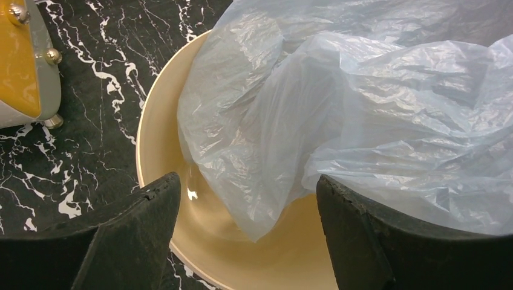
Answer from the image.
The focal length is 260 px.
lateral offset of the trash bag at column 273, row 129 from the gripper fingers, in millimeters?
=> Right by 17 millimetres.
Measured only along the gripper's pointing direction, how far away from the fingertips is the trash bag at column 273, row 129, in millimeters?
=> ~42 millimetres.
